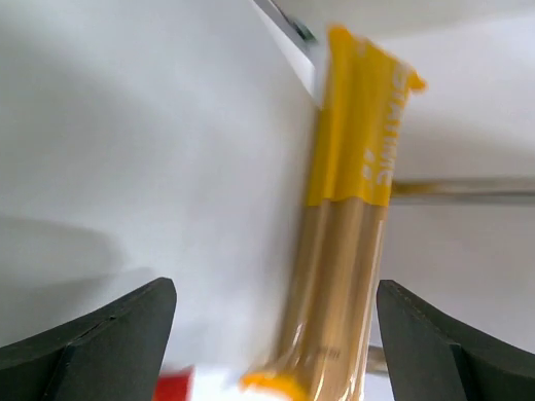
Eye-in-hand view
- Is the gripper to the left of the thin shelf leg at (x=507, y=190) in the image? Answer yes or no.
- Yes.
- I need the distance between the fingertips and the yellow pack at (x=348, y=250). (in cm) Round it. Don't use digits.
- Eighteen centimetres.
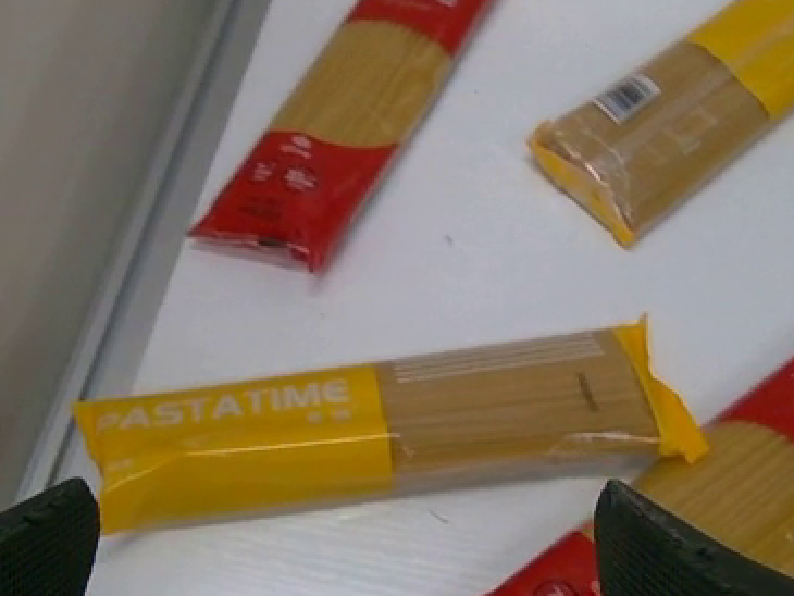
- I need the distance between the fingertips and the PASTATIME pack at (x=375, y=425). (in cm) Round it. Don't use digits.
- Twenty-seven centimetres.
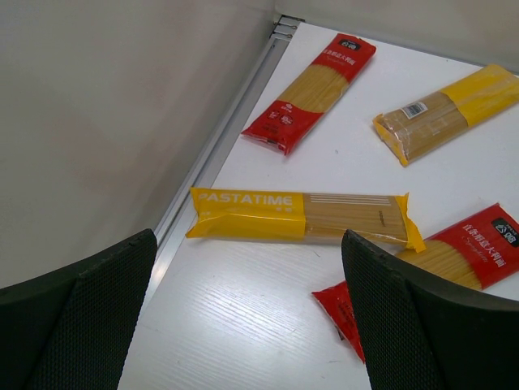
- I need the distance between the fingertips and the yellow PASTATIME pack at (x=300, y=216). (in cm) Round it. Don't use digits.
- Twenty-eight centimetres.
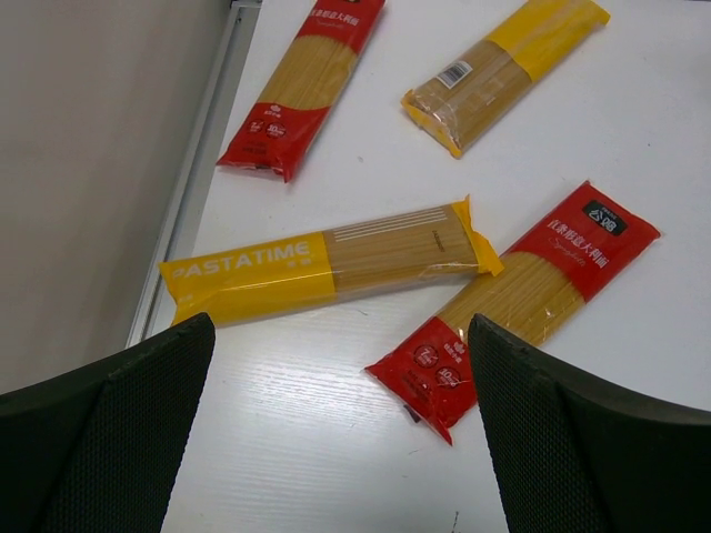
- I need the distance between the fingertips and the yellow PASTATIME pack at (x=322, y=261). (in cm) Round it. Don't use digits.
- Twenty-six centimetres.
